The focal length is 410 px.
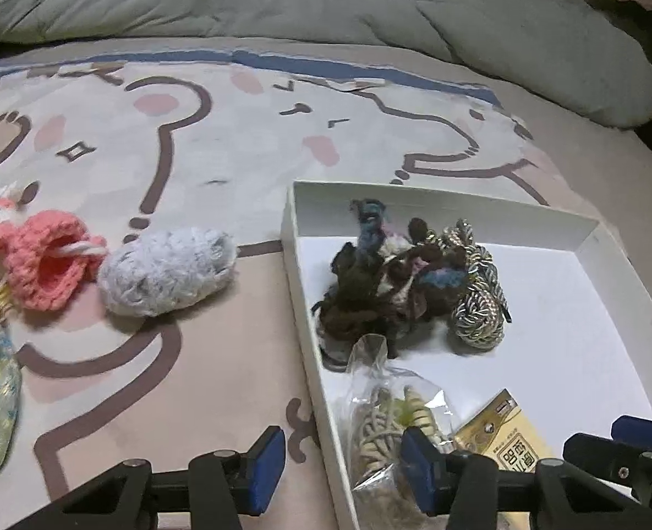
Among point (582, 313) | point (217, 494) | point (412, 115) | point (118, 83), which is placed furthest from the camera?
point (412, 115)

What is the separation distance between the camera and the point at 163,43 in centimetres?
48.4

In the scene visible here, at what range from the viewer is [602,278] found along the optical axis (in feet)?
1.13

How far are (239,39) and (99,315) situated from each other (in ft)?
1.60

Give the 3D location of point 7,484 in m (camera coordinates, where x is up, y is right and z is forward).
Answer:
(-0.099, -0.164, 0.137)

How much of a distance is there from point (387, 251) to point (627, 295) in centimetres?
27.0

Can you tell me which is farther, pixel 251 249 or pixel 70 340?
pixel 251 249

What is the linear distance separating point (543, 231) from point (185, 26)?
1.828ft

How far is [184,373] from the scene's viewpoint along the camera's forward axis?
0.21 m

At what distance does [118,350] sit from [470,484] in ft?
0.64

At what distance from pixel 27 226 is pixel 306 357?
0.17 meters

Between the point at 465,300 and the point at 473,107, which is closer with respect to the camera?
the point at 465,300

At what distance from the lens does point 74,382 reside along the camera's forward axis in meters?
0.18

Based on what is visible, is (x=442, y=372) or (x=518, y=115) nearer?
(x=442, y=372)

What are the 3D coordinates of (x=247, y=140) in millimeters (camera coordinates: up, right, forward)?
(113, -70, 352)

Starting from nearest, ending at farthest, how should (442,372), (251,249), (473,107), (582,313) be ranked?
(442,372) → (251,249) → (582,313) → (473,107)

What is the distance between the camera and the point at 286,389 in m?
0.22

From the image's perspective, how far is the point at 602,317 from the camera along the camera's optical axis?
1.077ft

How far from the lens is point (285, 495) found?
17.8 centimetres

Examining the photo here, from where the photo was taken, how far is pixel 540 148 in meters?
0.51

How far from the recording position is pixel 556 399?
0.831ft

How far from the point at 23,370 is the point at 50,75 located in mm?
350

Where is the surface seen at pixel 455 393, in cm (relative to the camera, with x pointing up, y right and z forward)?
(-7.8, 8.1, 23.7)
